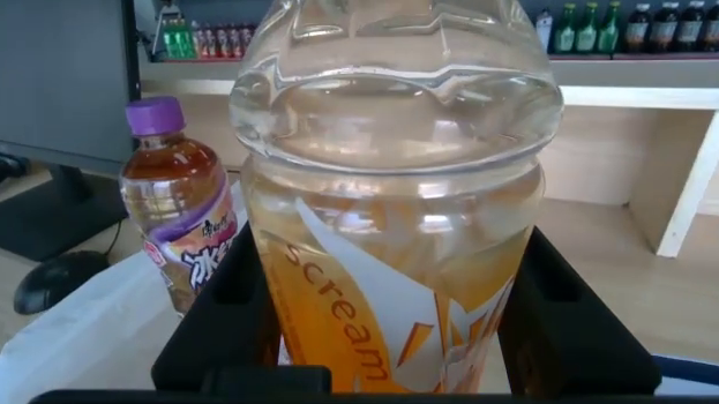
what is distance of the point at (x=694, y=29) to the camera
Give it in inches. Approximately 50.6 in.
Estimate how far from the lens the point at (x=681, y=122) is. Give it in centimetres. Approximately 35.3 cm.
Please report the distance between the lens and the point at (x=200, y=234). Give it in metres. Approximately 0.213 m.
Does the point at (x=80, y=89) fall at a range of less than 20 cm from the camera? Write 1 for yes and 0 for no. 0
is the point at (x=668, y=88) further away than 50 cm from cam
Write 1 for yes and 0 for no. 0
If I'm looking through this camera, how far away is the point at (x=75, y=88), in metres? Approximately 0.384 m.
